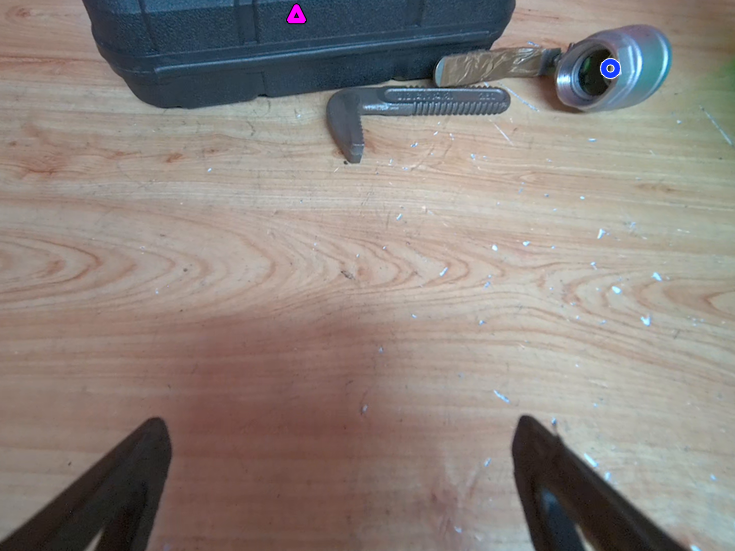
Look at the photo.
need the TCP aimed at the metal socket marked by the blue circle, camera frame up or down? Up.
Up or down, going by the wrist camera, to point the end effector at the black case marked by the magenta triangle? Up.
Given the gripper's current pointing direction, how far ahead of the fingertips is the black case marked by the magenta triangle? 6 inches.
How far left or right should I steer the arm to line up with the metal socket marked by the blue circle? Right: 7 inches.
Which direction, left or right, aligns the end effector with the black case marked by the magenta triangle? Left.
